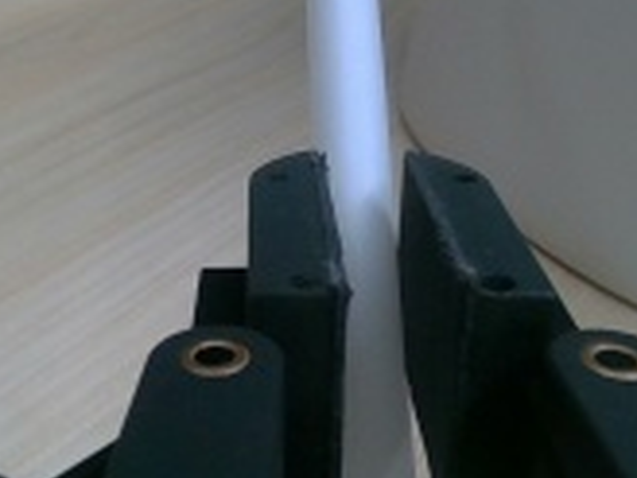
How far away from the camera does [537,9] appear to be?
0.896ft

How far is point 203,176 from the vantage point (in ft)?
1.034

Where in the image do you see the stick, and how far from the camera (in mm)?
(347, 29), 120 mm

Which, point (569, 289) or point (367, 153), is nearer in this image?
point (367, 153)

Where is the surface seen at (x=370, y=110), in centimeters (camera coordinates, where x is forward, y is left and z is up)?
(11.2, -0.7, 1.7)

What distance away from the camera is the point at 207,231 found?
295 millimetres

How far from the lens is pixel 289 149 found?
0.335 meters

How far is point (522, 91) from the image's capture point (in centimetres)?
29.1

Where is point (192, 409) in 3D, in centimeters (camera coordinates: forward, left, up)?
(6.5, 1.0, -1.3)

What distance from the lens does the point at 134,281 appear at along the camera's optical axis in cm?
27.3

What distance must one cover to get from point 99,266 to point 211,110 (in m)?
0.096

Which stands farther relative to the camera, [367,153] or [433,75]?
[433,75]

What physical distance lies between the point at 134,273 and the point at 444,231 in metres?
0.205

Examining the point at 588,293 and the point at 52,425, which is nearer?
the point at 52,425

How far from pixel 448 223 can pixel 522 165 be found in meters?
0.227

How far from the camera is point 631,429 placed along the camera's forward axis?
0.064m

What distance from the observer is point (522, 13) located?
0.278m
